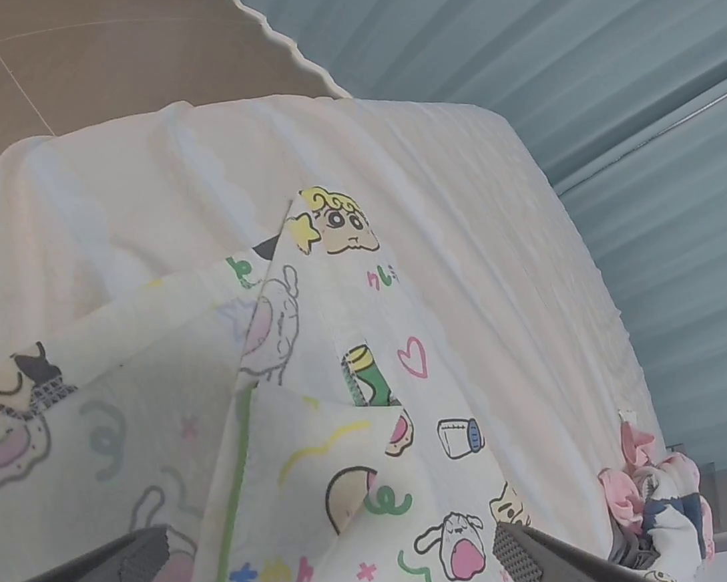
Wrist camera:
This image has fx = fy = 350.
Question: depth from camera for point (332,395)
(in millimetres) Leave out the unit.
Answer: 139

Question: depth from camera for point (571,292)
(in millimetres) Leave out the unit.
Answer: 507

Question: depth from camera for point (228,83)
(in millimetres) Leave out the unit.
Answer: 925

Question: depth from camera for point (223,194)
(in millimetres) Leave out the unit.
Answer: 160

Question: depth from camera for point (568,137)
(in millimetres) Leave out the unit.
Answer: 998

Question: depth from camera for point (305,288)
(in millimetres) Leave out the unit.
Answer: 161

